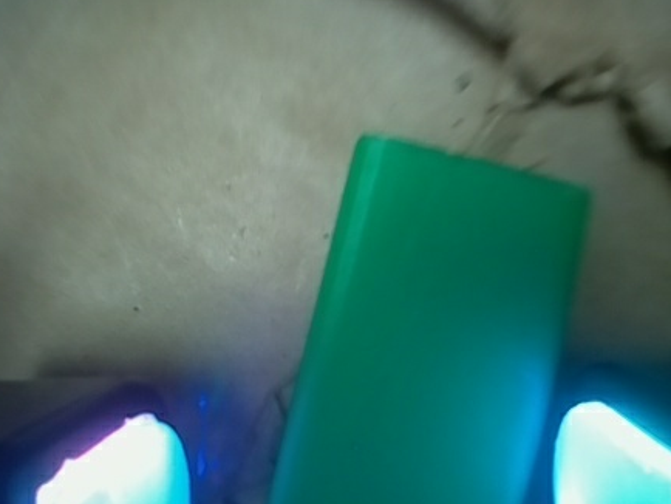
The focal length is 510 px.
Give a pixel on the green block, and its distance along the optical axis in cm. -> column 435, row 367, 6.2cm
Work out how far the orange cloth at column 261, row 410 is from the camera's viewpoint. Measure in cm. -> no orange cloth in view
